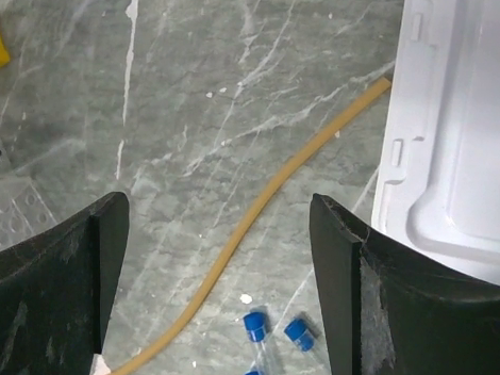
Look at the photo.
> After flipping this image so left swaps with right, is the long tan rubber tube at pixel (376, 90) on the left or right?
Left
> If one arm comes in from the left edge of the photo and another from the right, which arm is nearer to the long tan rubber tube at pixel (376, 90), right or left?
Right
